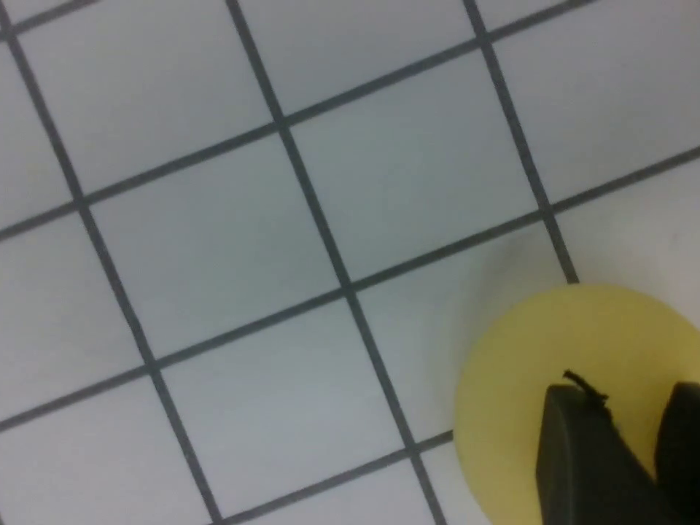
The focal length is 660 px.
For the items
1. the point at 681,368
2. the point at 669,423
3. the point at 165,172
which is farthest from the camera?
the point at 165,172

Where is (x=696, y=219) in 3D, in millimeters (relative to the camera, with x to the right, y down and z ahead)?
(77, -9, 145)

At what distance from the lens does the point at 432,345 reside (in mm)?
149

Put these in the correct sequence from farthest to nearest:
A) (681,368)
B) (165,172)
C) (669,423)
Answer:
(165,172) → (681,368) → (669,423)

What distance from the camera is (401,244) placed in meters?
0.148

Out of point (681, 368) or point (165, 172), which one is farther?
point (165, 172)

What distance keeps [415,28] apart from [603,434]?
0.307 feet

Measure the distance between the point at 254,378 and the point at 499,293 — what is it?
5.9 cm

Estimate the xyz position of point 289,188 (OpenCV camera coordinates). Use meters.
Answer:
(-0.013, -0.017, 0.148)

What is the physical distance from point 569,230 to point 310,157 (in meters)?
0.060

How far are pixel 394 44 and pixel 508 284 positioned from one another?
0.059 m

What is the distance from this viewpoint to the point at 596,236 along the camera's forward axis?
146mm

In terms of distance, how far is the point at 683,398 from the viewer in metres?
0.107

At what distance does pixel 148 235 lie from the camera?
0.150m

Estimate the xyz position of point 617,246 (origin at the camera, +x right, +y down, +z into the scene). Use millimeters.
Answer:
(60, -4, 146)

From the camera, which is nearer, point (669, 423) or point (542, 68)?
point (669, 423)

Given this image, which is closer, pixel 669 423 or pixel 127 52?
pixel 669 423

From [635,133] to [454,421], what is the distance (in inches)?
2.93

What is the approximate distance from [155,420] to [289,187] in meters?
0.062

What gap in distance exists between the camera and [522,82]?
14.5cm

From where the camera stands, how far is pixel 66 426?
153 millimetres

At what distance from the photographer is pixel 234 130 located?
0.148m

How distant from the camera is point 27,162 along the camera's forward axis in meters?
0.150
